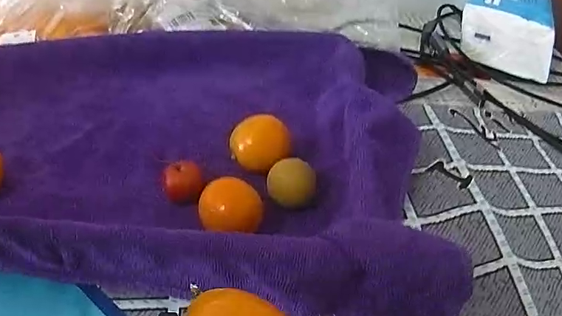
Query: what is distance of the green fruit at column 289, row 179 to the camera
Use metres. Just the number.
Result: 0.235
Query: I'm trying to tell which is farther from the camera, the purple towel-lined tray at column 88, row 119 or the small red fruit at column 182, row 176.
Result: purple towel-lined tray
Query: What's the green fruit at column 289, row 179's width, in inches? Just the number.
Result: 1.0
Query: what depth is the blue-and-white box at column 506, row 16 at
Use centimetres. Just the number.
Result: 32.5
